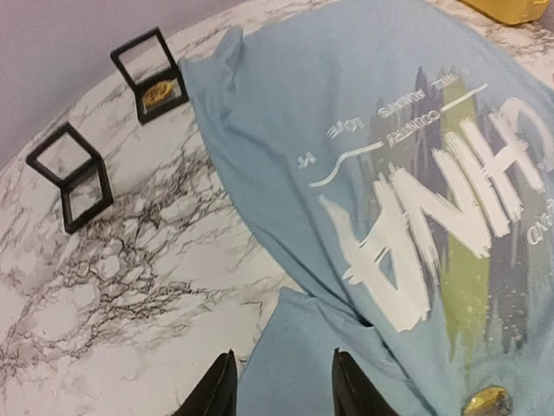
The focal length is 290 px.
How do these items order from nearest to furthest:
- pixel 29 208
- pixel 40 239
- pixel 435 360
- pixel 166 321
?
1. pixel 435 360
2. pixel 166 321
3. pixel 40 239
4. pixel 29 208

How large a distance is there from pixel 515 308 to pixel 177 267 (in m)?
0.286

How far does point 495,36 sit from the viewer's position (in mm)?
325

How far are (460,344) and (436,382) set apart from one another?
0.033 m

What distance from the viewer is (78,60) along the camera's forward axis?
0.380 m

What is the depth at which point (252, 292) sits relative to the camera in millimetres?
220

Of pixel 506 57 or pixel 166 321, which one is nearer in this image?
pixel 166 321

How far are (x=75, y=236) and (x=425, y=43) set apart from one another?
0.500 m

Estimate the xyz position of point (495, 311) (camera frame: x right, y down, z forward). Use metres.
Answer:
(0.170, 0.080, 0.174)

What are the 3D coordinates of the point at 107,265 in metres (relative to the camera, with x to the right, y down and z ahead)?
(-0.167, 0.055, 0.251)

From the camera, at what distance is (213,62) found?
13.91 inches

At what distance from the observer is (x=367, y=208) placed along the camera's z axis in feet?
0.757

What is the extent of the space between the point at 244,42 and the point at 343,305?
1.186ft

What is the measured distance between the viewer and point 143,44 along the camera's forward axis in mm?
436

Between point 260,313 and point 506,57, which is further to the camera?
point 506,57

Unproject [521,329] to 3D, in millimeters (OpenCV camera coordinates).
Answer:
(194, 95, 162)

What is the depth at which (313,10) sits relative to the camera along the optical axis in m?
0.392

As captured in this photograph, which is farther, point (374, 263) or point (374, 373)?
point (374, 263)

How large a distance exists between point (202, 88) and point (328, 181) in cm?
19.7

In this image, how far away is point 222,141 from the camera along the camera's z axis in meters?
0.286

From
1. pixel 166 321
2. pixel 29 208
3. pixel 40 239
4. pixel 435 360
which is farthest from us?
pixel 29 208

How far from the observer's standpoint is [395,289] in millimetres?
200

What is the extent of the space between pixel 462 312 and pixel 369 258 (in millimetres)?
86
